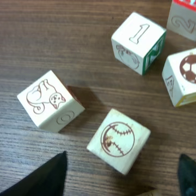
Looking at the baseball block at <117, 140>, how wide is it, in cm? 2.9 centimeters.
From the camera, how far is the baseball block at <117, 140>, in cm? 10.9 centimeters.
